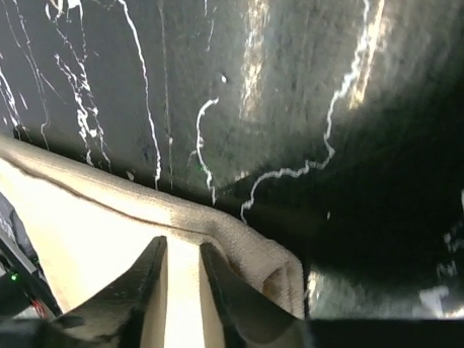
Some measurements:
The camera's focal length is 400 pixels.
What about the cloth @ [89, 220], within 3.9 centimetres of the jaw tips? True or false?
False
